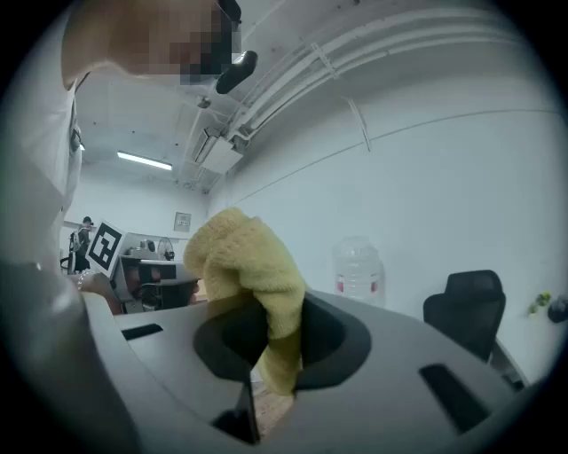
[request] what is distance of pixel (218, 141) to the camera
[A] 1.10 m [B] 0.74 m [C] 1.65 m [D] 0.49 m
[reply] [C] 1.65 m
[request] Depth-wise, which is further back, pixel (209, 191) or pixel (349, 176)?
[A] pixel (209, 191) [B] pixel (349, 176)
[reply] [A] pixel (209, 191)
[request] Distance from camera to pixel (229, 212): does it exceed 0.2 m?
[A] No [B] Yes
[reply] [A] No
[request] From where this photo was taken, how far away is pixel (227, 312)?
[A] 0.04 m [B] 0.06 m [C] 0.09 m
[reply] [B] 0.06 m
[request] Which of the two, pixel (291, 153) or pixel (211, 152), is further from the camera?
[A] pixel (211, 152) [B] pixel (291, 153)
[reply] [A] pixel (211, 152)
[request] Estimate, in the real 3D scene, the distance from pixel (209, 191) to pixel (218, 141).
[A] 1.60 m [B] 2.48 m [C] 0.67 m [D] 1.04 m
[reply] [B] 2.48 m
